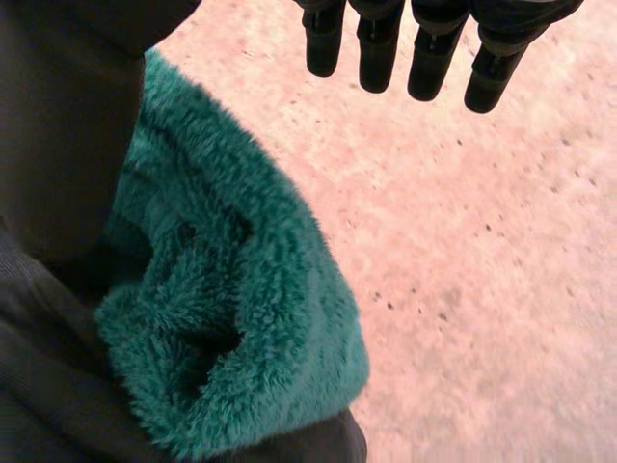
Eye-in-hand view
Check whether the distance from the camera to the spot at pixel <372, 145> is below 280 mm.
nope
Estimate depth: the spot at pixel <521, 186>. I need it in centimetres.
54.5 cm or so.
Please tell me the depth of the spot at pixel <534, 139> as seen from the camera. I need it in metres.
Maybe 0.552 m.
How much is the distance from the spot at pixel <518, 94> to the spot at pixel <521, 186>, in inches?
Looks like 5.6 in.
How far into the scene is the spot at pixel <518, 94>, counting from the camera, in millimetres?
The depth is 562 mm.
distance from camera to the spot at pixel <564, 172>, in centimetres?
I'd estimate 54.1 cm.
